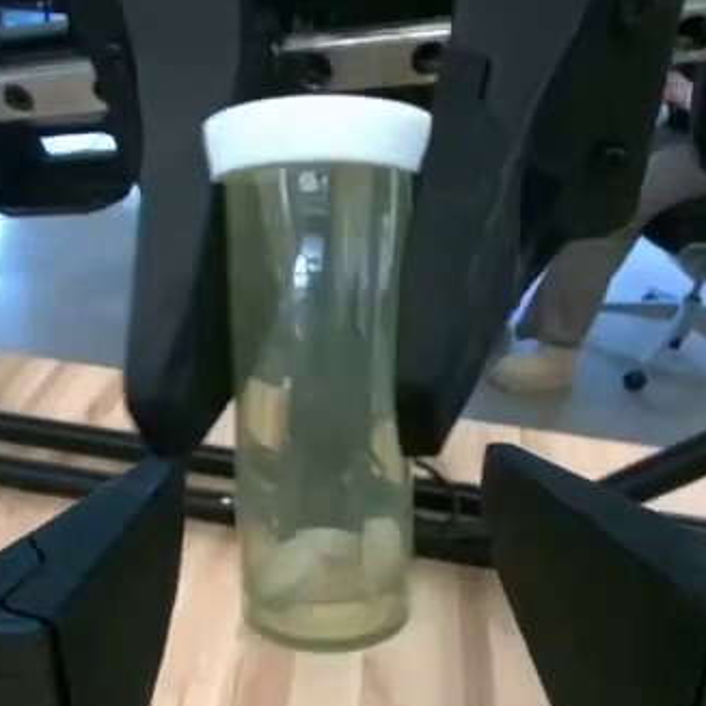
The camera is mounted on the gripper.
Q: Looking at the image, how far left or right of the fingertips is the white cap?
A: Left 0.8 centimeters.
Q: Up or down in my own frame, to aim at the white cap?
A: down B: up
A: B
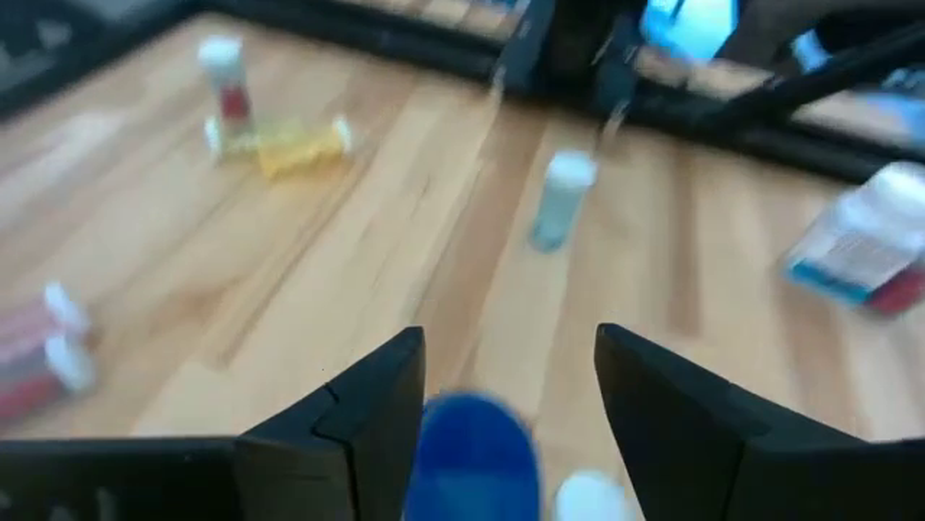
Q: Looking at the image, how far left or right of the fingertips is the white cap @ column 570, row 172?
A: left 4.9 centimeters B: right 4.9 centimeters
A: B
Q: Up or down in my own frame, to aim at the white cap @ column 570, row 172?
A: up B: down
A: A
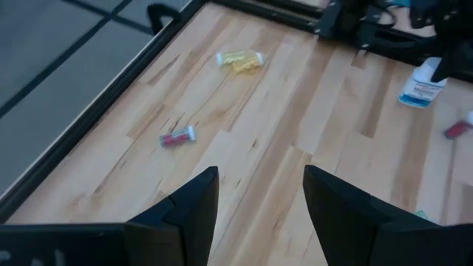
Q: Looking at the image, how far left or right of the fingertips is the bottle @ column 421, row 89?
A: right 29.4 centimeters B: left 29.4 centimeters
A: A
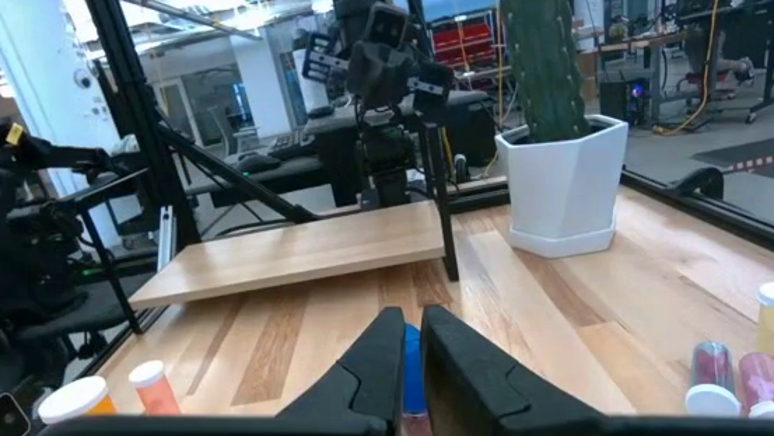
Q: Looking at the image, how far left or right of the fingertips is the cap @ column 73, row 400?
A: right 24.0 centimeters B: left 24.0 centimeters
A: B
